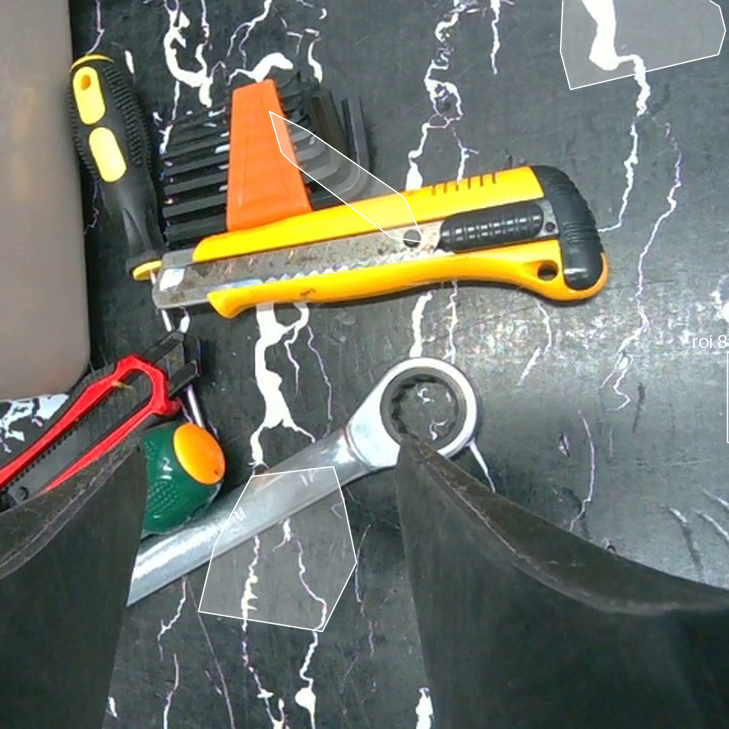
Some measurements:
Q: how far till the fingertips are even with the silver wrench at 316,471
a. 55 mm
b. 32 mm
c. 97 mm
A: b
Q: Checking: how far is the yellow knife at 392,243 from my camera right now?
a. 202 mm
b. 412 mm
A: a
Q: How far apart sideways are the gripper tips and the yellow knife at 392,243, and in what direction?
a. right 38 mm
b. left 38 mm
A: a
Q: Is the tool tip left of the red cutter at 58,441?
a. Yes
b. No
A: b
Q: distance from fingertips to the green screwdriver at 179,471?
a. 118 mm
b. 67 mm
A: b
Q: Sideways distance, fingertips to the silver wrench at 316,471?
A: Right 15 mm.
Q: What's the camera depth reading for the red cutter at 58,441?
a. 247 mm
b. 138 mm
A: a
